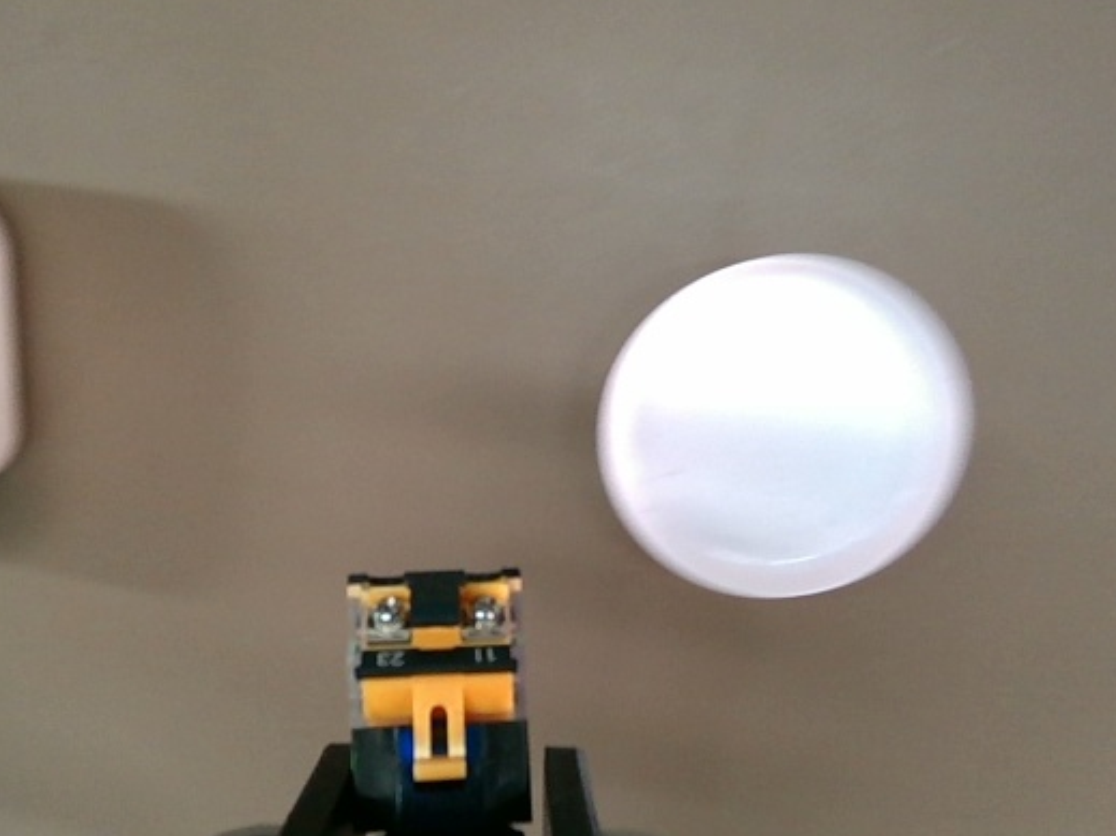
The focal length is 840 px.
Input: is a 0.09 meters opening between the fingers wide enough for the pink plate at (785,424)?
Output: no
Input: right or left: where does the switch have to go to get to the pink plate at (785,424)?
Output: right
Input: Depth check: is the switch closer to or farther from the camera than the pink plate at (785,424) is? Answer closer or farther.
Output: closer
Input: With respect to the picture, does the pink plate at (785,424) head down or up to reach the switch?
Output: down
